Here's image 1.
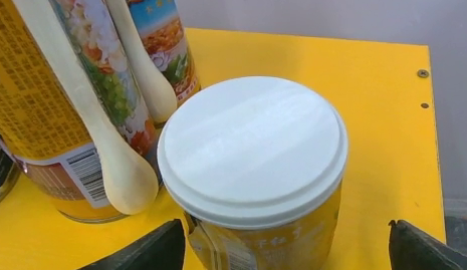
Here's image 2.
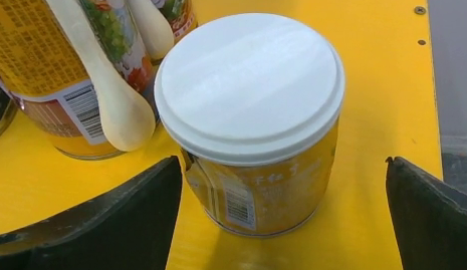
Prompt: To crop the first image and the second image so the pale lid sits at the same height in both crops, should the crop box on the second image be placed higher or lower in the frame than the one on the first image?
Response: Higher

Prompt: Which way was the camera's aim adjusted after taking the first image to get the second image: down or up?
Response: Down

